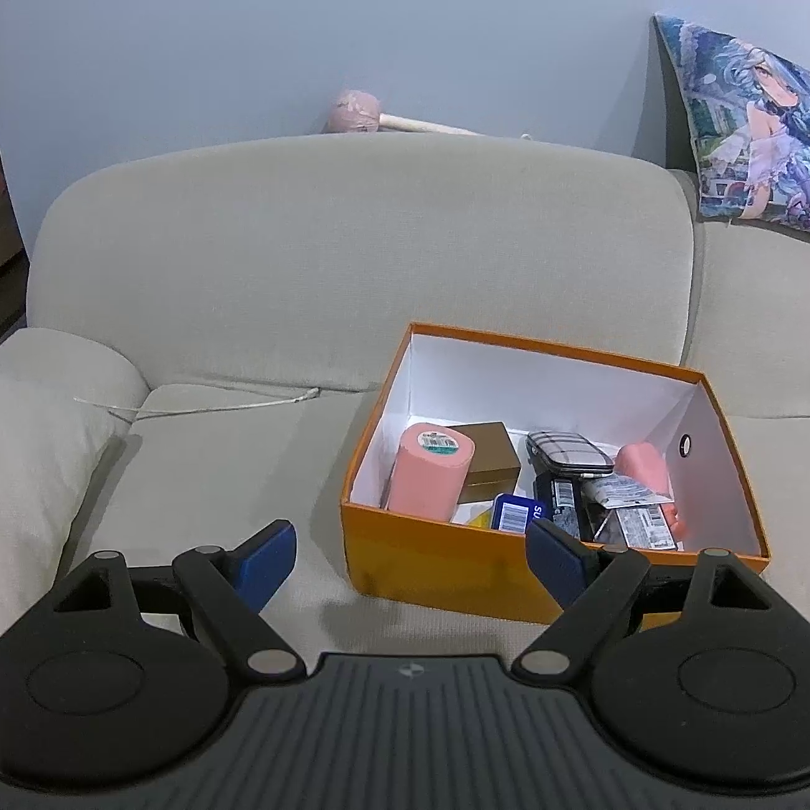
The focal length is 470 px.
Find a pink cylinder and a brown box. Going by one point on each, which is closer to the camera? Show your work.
Pink cylinder: at (430, 470), depth ≈ 31.7 cm
Brown box: at (489, 461), depth ≈ 38.0 cm
Depths: 31.7 < 38.0
Closer to the camera: pink cylinder
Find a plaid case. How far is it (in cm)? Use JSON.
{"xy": [567, 454], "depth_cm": 38.6}
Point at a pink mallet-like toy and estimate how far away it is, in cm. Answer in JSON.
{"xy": [355, 112], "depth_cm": 53.0}
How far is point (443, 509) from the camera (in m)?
0.326
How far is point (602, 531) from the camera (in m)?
0.318
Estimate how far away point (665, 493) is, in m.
0.364
